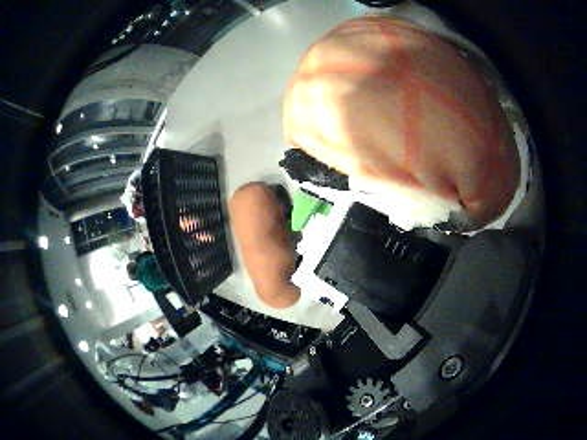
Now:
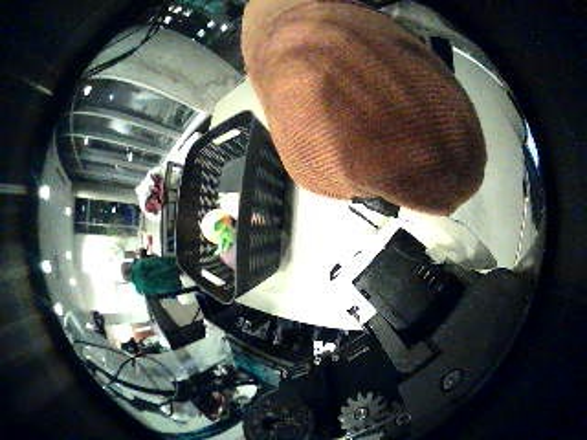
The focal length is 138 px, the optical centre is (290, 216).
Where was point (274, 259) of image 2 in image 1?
[224, 266]
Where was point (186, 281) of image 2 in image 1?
hidden
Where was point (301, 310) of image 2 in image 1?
[257, 304]
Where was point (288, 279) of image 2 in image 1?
[242, 280]
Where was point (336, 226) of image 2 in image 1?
hidden
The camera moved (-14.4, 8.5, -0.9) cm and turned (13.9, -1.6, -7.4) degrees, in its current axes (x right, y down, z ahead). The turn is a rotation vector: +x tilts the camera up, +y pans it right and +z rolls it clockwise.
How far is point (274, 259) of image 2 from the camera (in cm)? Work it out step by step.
Same point in image 1: (224, 266)
Lens distortion: too large to triangulate
Depth by eye ≈ 29.7 cm
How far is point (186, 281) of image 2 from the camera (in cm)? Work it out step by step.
Same point in image 1: hidden, so can't triangulate
Depth by eye ≈ 152.3 cm
